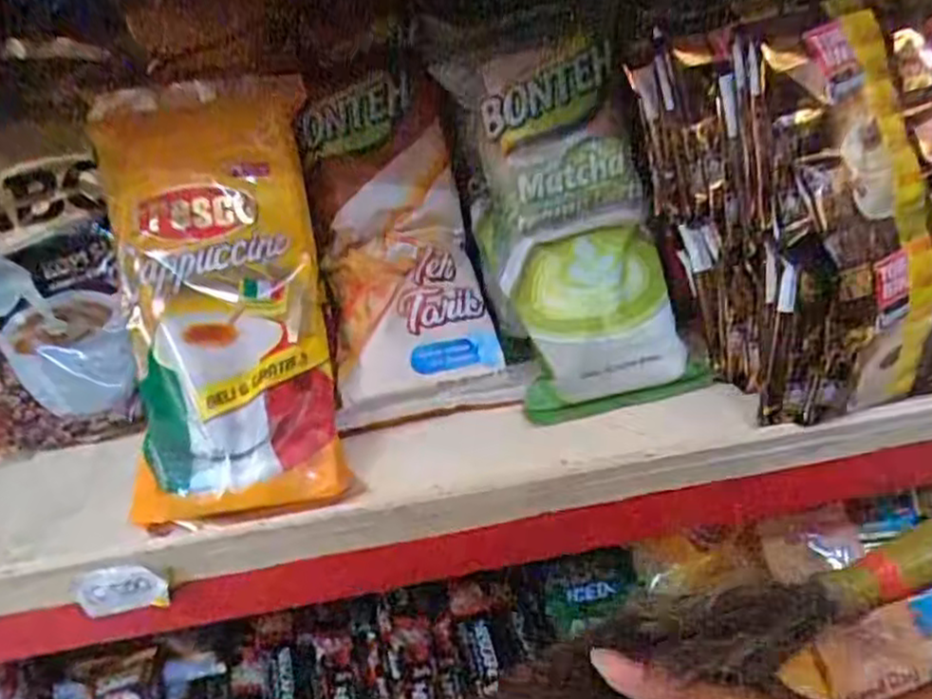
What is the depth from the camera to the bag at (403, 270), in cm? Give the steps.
Edge pixels: (380, 66), (440, 411)
True size across the line of sight ≈ 23.5 cm
Size in pixels = sqrt((440 - 380)^2 + (411 - 66)^2) = 350 px
Focal length ≈ 730 px
Depth = focal length * true size / size in pixels = 730 * 23.5 / 350 = 49.0 cm
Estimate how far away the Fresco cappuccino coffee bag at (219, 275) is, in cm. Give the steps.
Edge pixels: (188, 82), (243, 515)
True size across the line of sight ≈ 26.6 cm
Size in pixels = sqrt((243 - 188)^2 + (515 - 82)^2) = 436 px
Depth = focal length * true size / size in pixels = 730 * 26.6 / 436 = 44.5 cm
